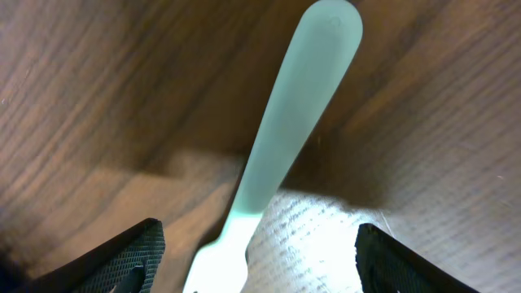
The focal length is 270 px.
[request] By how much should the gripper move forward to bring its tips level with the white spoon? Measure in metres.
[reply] 0.030
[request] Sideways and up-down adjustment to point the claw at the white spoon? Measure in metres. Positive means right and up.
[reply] (+0.024, +0.065)
